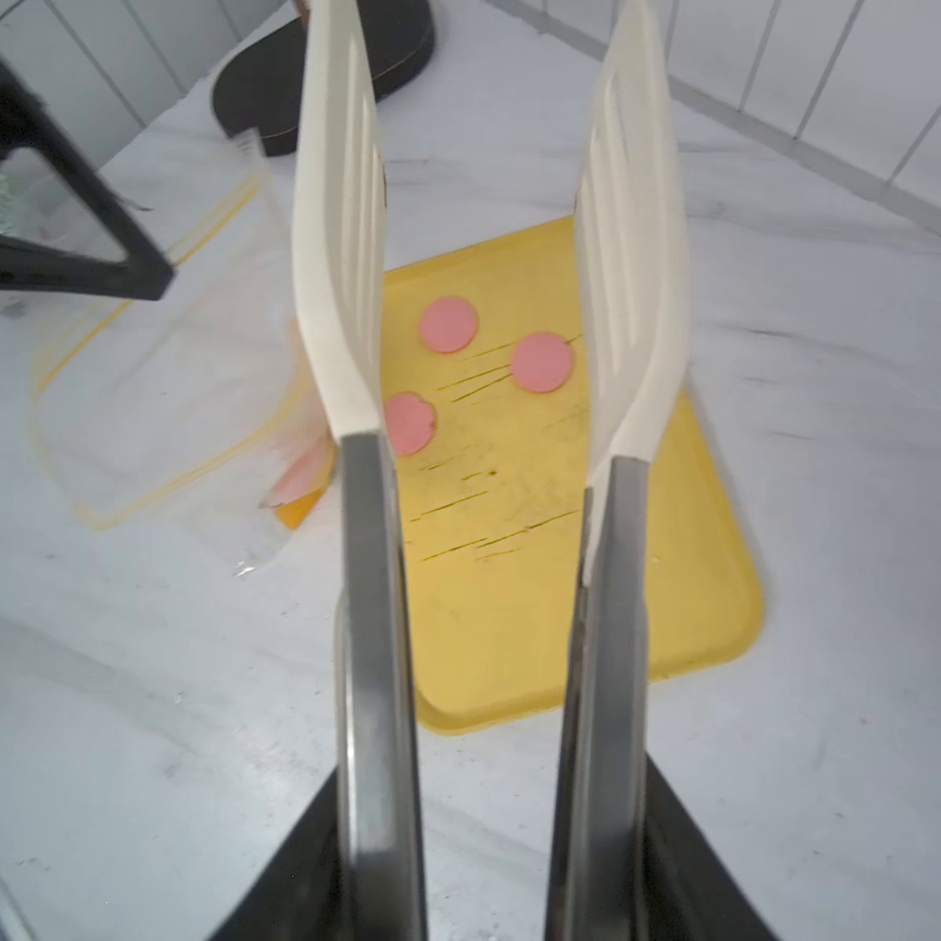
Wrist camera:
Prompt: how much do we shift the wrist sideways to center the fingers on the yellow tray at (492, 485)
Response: Left: 0.5 cm.

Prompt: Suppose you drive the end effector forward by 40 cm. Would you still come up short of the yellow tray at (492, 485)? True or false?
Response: False.

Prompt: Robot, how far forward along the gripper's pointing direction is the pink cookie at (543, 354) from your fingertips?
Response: Approx. 30.6 cm.

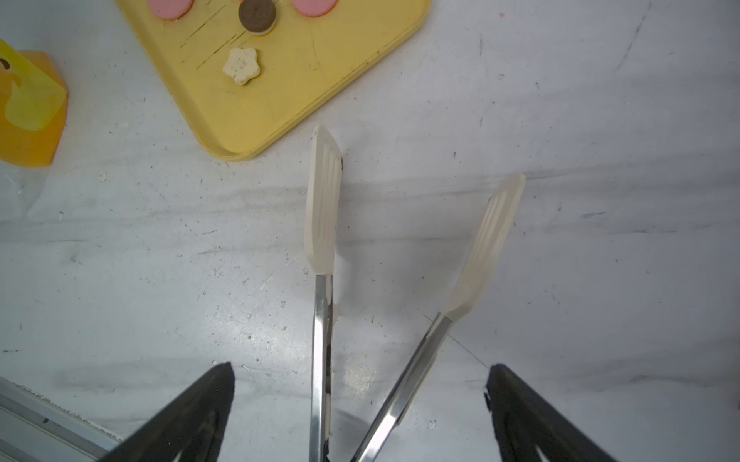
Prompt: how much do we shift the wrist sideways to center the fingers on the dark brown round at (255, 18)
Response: Left: 9.1 cm.

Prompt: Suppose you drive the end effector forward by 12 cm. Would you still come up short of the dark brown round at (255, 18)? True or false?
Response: True.

